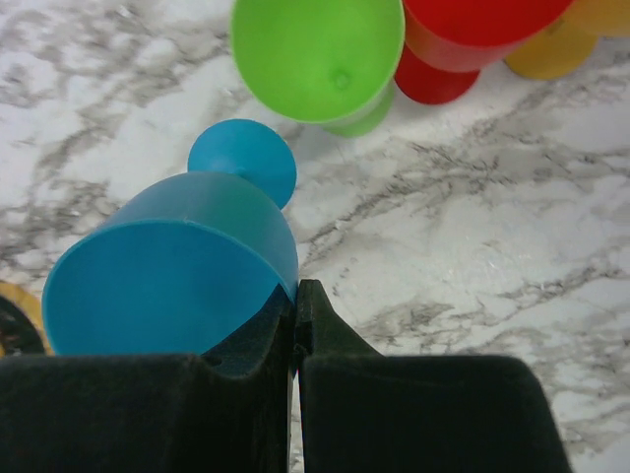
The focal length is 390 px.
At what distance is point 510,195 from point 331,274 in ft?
0.571

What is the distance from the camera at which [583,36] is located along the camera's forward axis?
29.9cm

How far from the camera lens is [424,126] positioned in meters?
0.334

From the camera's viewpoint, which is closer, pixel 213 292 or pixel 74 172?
pixel 213 292

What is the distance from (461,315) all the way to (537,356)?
0.079 m

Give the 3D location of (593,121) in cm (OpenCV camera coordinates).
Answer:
(22.5, -9.5, 31.2)

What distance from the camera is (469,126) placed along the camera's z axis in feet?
1.077

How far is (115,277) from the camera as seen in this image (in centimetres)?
15.5

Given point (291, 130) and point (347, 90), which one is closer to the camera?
point (347, 90)

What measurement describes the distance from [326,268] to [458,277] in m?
0.122

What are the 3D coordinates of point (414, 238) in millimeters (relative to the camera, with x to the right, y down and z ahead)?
(89, 1, 353)

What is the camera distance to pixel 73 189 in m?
0.401

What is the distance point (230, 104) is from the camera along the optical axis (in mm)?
358

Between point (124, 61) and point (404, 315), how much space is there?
36.1 centimetres

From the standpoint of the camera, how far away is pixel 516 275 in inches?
13.57

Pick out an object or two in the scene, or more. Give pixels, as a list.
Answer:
- blue wine glass (166, 271)

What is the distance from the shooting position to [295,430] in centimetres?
5.8

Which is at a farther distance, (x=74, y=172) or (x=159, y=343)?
(x=74, y=172)
